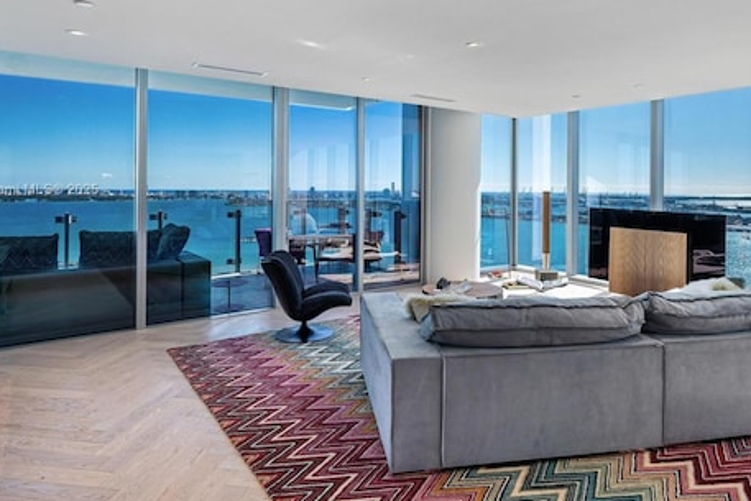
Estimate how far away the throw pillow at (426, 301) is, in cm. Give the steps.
Opposite edges: (405, 299), (469, 298)
Physical size ≈ 36.3 cm
Apparent size = √((469 − 405)² + (299 − 298)²) = 64 px
Focal length ≈ 530 px
Distance from the camera = focal length × physical size / apparent size = 530 × 36.3 / 64 = 300.6 cm
